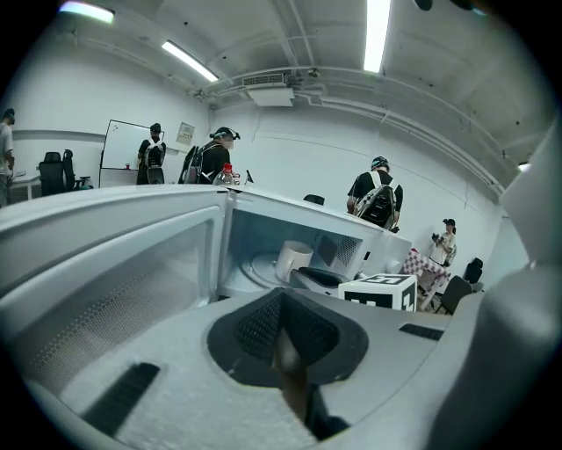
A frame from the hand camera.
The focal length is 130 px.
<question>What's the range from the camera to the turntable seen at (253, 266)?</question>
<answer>about 0.358 m</answer>
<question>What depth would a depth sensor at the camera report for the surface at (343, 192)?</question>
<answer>about 2.333 m</answer>
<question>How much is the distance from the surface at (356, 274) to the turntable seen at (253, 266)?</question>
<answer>about 0.272 m</answer>
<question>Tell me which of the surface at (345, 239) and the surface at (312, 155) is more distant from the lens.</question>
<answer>the surface at (312, 155)</answer>
